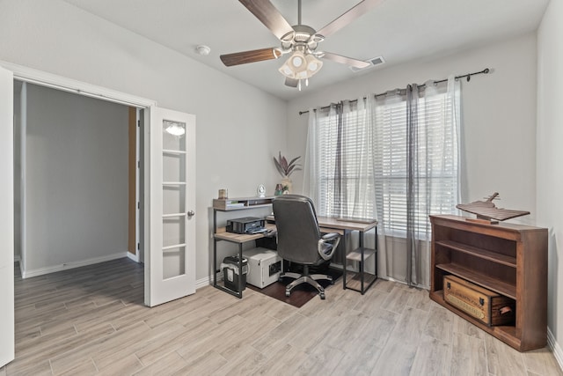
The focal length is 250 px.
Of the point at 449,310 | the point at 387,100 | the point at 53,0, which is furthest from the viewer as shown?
the point at 387,100

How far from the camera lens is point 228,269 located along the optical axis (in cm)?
294

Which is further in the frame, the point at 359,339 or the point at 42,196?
the point at 42,196

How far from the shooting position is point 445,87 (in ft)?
9.13

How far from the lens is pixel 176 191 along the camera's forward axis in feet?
9.16

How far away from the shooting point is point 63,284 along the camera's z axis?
119 inches

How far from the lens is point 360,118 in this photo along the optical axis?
11.0 feet

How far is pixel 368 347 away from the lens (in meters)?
1.91

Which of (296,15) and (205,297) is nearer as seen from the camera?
(296,15)

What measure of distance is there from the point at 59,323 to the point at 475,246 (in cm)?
402

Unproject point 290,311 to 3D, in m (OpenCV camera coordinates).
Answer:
(0.09, 1.22, 2.45)

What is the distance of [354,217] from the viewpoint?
3396 millimetres

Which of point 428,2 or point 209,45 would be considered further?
point 209,45

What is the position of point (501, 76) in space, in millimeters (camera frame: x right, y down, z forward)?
(2219, -1125, 2477)

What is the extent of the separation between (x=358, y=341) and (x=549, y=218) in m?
1.82

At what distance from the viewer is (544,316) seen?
1926mm

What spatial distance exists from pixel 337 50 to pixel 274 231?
224cm

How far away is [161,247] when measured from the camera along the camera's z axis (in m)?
2.58

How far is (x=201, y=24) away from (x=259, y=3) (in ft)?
3.83

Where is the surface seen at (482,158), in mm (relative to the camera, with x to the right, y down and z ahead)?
(2113, -314, 2586)

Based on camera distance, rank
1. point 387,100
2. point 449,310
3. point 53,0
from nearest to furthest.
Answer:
1. point 53,0
2. point 449,310
3. point 387,100

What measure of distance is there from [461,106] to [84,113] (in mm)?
5129

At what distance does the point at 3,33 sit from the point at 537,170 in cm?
447
